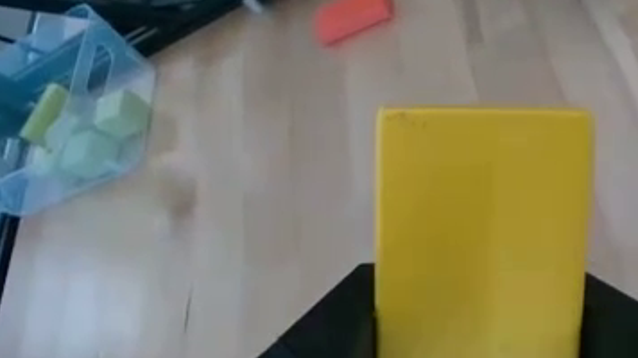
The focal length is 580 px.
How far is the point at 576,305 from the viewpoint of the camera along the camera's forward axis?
0.080 meters

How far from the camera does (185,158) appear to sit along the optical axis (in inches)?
20.07

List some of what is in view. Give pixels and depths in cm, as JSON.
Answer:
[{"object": "yellow block", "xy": [484, 296], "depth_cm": 8.9}]

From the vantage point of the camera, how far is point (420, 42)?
41.5cm

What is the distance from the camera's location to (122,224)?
51.9cm

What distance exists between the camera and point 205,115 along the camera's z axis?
1.712 ft

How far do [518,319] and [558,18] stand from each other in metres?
0.319

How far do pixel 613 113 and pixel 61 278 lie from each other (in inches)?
18.19

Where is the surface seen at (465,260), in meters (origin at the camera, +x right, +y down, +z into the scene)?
(0.023, 0.013, 0.090)

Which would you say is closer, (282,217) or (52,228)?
(282,217)

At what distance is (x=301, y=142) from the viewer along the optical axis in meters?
0.439

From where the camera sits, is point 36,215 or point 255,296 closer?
point 255,296

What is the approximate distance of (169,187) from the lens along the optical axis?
1.657 feet

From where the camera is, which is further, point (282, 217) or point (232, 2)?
point (232, 2)

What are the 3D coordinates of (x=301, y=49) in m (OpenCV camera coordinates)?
(-0.012, -0.106, 0.487)

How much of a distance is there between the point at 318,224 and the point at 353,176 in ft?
0.132

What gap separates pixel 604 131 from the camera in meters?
0.305

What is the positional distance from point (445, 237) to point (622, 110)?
0.265m
